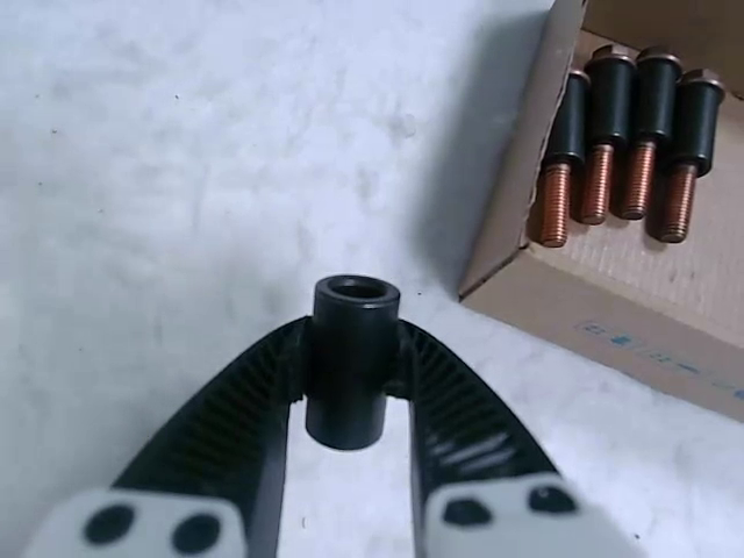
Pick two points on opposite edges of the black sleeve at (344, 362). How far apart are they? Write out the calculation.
Actual size ≈ 2.1 cm
Endpoints: (308, 361), (395, 364)
Size in the image = √((395 - 308)² + (364 - 361)²) = 87 px
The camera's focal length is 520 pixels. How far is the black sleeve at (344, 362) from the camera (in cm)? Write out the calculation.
Distance = focal length · actual size / size in the image = 520 · 2.1 / 87 = 12.6 cm
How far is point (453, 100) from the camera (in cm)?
22.5
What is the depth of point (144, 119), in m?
0.201
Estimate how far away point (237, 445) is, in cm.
9.2
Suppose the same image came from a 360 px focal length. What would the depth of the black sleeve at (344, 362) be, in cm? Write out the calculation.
Distance = focal length · actual size / size in the image = 360 · 2.1 / 87 = 8.7 cm
